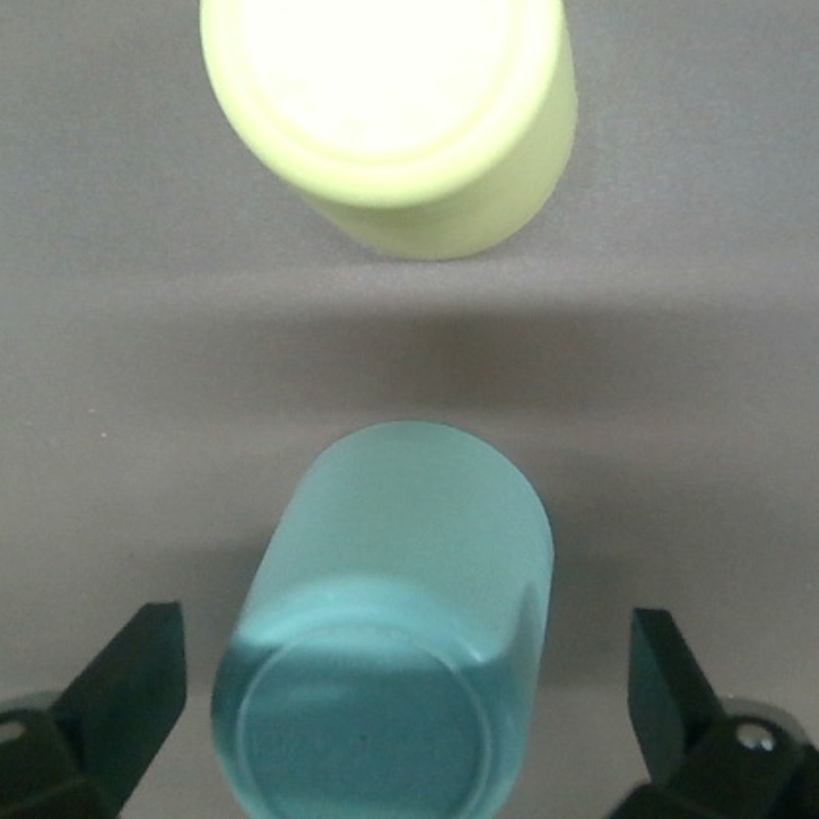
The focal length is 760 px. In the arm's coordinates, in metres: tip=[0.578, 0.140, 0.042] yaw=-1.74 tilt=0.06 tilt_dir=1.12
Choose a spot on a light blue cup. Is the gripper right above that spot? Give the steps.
Light blue cup: pixel (379, 673)
Going straight down, the gripper lands at: (415, 627)
Gap right in the picture ≈ -0.002 m
Gap up in the picture ≈ 0.011 m (as if seen from straight overhead; perspective puts the point's pixel below the landing spot)
Picture right, in the arm's axes = (cos(yaw), sin(yaw)) = (cos(-1.74), sin(-1.74)) = (-0.168, -0.986)
Picture up, in the arm's axes = (-sin(yaw), cos(yaw)) = (0.986, -0.168)
Move = gap right · picture right + gap up · picture up = -0.002 · (-0.168, -0.986) + 0.011 · (0.986, -0.168) = (0.011, 0.000) m
New position = tip + move = (0.578, 0.140) + (0.011, 0.000) = (0.589, 0.140) m
Length of the move = √(0.011² + 0.000²) = 0.011 m
Lined up (within 0.02 m)? 0.011 < 0.02, so yes
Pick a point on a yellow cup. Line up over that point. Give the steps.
Yellow cup: pixel (388, 55)
Going straight down, the gripper lands at: (415, 627)
Gap right in the picture ≈ 0.002 m
Gap up in the picture ≈ 0.109 m
Picture right, in the arm's axes = (cos(yaw), sin(yaw)) = (cos(-1.74), sin(-1.74)) = (-0.168, -0.986)
Picture up, in the arm's axes = (-sin(yaw), cos(yaw)) = (0.986, -0.168)
Move = gap right · picture right + gap up · picture up = 0.002 · (-0.168, -0.986) + 0.109 · (0.986, -0.168) = (0.107, -0.020) m
New position = tip + move = (0.578, 0.140) + (0.107, -0.020) = (0.685, 0.120) m
Length of the move = √(0.107² + (-0.020)²) = 0.109 m
Lined up to begin with (within 0.02 m)? 0.109 ≥ 0.02, so no
